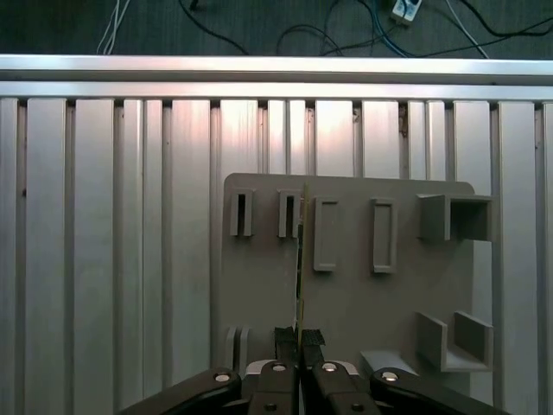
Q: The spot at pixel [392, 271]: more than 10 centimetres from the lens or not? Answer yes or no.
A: yes
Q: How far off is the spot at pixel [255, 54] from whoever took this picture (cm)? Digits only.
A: 113.8
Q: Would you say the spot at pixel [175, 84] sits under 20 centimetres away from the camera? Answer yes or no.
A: no
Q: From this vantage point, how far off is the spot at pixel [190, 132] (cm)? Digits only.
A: 28.3
